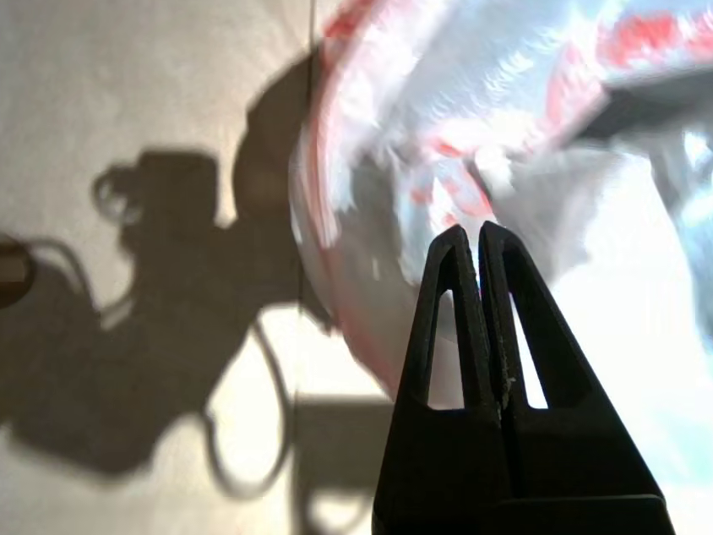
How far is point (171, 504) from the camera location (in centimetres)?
47.5

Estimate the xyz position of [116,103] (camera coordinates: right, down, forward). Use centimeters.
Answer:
(-18.5, -12.8, 45.2)

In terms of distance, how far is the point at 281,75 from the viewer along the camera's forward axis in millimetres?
466

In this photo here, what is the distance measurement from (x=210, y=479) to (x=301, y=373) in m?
0.11

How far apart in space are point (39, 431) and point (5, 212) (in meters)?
0.17

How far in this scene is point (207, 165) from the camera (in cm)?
46.3

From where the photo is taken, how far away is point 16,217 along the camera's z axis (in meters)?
0.45

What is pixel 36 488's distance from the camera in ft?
1.49

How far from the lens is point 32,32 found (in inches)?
17.36

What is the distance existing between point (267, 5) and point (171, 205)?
18.2 centimetres

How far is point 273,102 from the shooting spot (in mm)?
466

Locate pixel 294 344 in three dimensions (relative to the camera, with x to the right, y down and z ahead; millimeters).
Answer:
(-52, 66, 484)

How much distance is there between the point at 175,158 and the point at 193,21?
0.360ft

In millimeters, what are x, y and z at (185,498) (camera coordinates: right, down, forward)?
(-140, 192, 475)

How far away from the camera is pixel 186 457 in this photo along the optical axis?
0.47m

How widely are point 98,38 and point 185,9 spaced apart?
69mm

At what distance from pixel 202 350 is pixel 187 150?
16.2 cm

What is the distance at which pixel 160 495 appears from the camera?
47.2 centimetres
